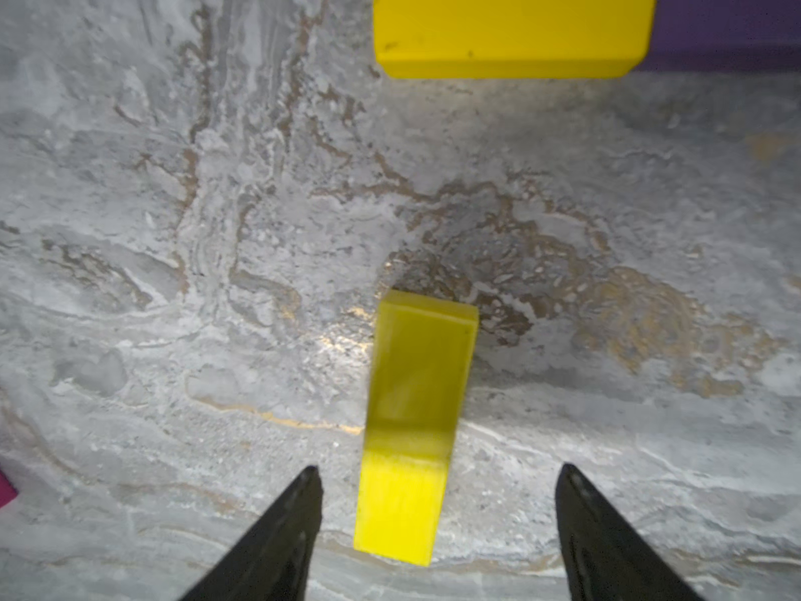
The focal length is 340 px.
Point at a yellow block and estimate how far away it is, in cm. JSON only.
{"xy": [425, 334], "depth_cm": 9.6}
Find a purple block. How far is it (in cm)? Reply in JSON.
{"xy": [709, 34], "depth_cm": 7.2}
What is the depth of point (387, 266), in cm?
10.8
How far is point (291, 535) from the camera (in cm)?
7.5
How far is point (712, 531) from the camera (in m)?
0.12
